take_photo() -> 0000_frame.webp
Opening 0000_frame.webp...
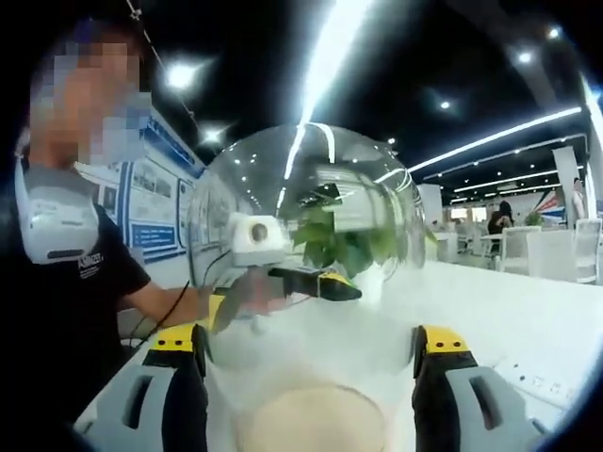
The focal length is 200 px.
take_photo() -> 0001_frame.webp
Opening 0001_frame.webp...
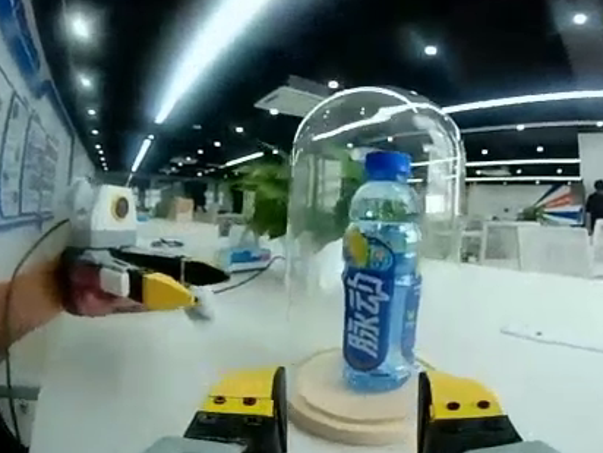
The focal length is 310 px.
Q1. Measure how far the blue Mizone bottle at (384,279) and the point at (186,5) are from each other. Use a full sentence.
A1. In the real scene, the blue Mizone bottle at (384,279) and the point at (186,5) are separated by 3.16 metres, point to point.

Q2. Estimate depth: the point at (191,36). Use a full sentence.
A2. Seen from the camera, the point at (191,36) lies at a depth of 2.72 metres.

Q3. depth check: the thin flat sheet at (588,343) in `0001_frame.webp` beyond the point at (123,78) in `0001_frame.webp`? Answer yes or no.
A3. no

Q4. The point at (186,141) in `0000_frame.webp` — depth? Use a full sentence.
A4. Seen from the camera, the point at (186,141) in `0000_frame.webp` lies at a depth of 2.62 metres.

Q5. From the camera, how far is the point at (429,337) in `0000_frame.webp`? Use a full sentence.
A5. Judging by eye, the point at (429,337) in `0000_frame.webp` is 0.08 metres from the camera.

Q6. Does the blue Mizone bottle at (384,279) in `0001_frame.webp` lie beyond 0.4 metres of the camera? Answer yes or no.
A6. no

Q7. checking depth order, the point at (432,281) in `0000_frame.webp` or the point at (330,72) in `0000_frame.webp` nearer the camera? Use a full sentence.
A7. The point at (432,281) in `0000_frame.webp` and the point at (330,72) in `0000_frame.webp` differ in depth, and the closer of them is the point at (432,281) in `0000_frame.webp`.

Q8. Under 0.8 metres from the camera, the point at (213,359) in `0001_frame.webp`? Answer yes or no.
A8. yes

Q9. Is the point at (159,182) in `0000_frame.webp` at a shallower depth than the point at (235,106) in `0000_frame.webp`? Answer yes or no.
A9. yes

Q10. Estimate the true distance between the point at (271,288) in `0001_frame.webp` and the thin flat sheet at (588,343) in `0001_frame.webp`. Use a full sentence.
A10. The straight-line distance between the point at (271,288) in `0001_frame.webp` and the thin flat sheet at (588,343) in `0001_frame.webp` is 0.62 metres.

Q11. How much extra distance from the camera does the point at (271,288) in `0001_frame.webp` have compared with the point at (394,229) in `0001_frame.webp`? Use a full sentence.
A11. Compared with the point at (394,229) in `0001_frame.webp`, the point at (271,288) in `0001_frame.webp` is farther from the lens by 0.45 metres.

